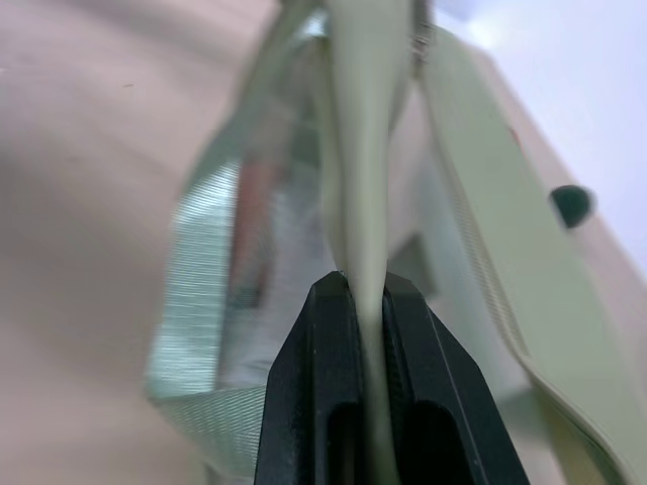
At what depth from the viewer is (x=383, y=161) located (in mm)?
91

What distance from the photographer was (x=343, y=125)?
9.2 centimetres

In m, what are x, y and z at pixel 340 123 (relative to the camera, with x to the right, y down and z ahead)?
(0.005, -0.027, 0.092)

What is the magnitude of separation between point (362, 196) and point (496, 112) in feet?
0.284

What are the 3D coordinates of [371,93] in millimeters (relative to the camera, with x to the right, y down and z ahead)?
(13, -36, 97)

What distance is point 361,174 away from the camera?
87 mm

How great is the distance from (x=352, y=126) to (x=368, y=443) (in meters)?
0.065

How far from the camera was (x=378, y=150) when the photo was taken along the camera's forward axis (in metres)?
0.091

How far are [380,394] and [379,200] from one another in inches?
1.54

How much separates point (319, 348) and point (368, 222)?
29 mm

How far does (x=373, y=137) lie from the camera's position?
9.1cm

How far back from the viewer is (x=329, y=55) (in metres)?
0.099

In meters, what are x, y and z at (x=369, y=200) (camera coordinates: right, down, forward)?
(0.011, -0.009, 0.084)

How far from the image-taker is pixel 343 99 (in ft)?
0.309

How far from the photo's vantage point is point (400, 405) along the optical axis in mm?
62

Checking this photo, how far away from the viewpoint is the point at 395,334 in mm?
69
